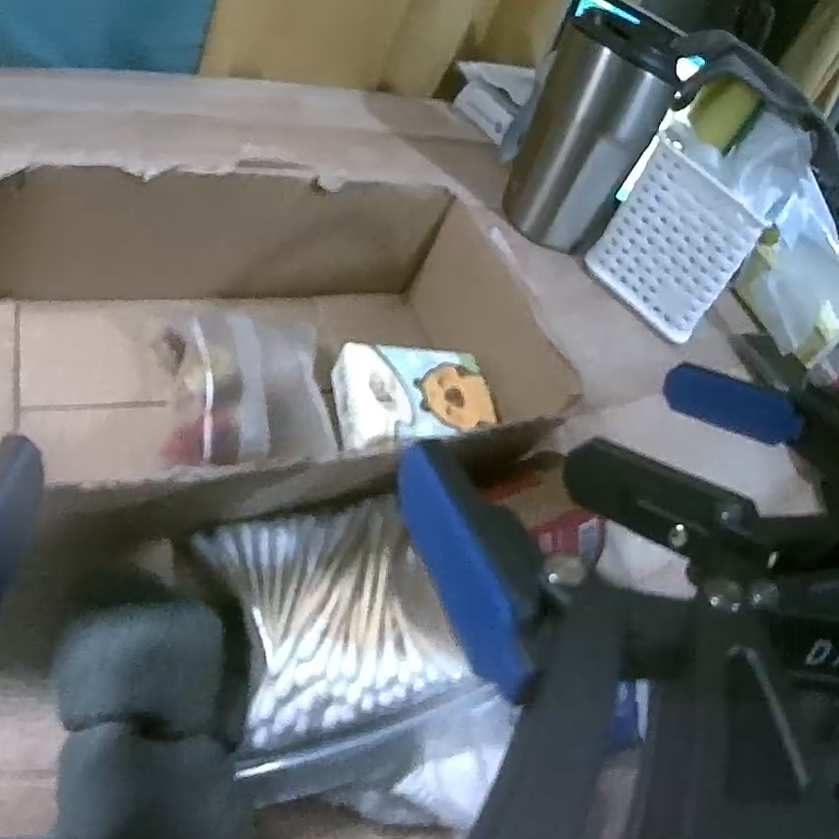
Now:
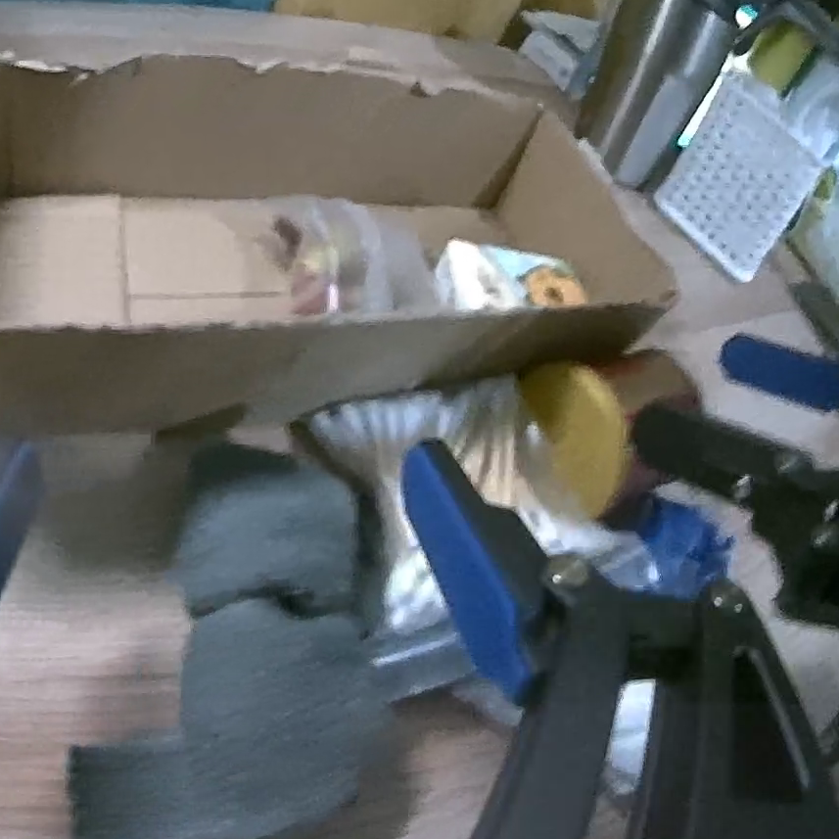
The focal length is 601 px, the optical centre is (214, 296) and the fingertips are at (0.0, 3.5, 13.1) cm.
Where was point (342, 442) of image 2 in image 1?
[218, 561]
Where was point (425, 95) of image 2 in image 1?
[325, 191]
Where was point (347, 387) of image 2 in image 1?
[221, 513]
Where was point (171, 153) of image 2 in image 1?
[64, 260]
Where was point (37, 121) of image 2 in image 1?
out of view
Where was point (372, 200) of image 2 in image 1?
[272, 295]
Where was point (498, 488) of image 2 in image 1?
[367, 614]
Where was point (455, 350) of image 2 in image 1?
[328, 482]
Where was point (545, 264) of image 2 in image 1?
[448, 362]
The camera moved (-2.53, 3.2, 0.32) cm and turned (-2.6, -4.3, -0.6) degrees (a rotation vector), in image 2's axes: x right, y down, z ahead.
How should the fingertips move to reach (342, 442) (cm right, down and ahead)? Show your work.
In image 1: (218, 561)
Lens distortion: too large to triangulate
Depth ≈ 17.5 cm
Right of the camera ≈ 3.9 cm
Down from the camera ≈ 4.4 cm
Offset = (right, down, depth) - fingertips = (3.9, 4.4, 17.5) - (0.0, 3.5, 13.1) = (3.9, 0.9, 4.4) cm
Is that point where the fingertips would close? no
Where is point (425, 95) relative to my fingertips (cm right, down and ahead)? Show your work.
In image 1: (325, 191)
Lens distortion: too large to triangulate
Depth ≈ 23.8 cm
Right of the camera ≈ 9.1 cm
Down from the camera ≈ -8.7 cm
Offset = (right, down, depth) - fingertips = (9.1, -8.7, 23.8) - (0.0, 3.5, 13.1) = (9.1, -12.2, 10.7) cm
Is that point where the fingertips would close? no
